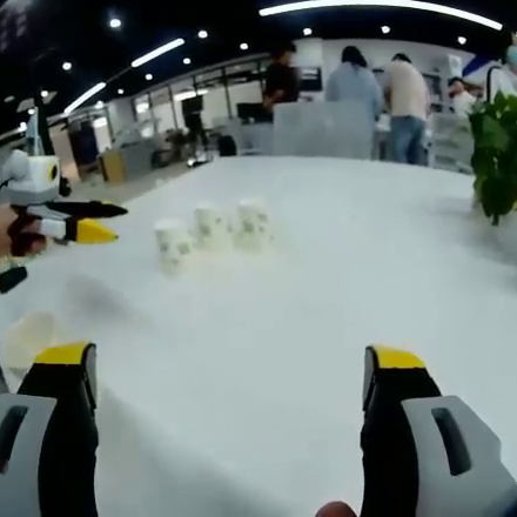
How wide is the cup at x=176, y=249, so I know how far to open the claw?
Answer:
6 cm.
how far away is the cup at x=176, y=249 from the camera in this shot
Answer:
36 cm.
